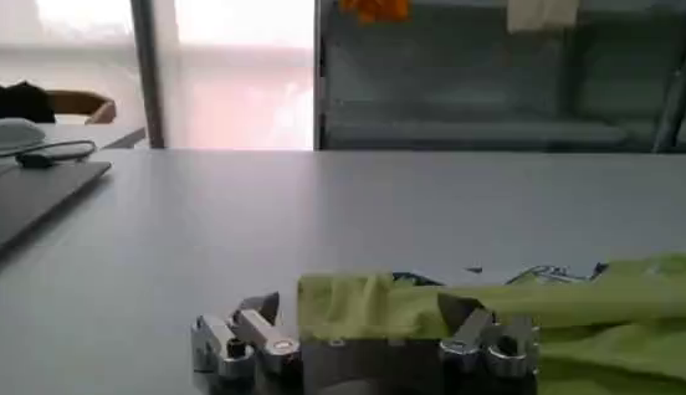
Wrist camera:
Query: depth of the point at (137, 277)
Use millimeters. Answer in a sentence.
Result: The depth is 290 millimetres.
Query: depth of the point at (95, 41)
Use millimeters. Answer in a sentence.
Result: The depth is 1655 millimetres.
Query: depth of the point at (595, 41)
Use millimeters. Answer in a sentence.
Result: The depth is 1451 millimetres.
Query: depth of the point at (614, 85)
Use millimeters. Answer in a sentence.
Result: The depth is 1496 millimetres.
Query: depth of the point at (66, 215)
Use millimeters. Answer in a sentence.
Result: The depth is 388 millimetres.
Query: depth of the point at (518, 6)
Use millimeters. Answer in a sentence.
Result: The depth is 1105 millimetres.
